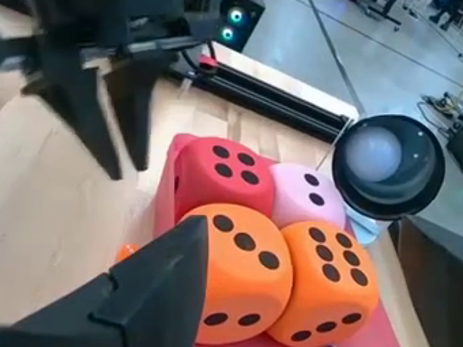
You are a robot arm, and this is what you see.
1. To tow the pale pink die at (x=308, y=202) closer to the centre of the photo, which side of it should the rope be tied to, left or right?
left
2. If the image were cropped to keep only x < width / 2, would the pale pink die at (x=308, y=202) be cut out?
yes
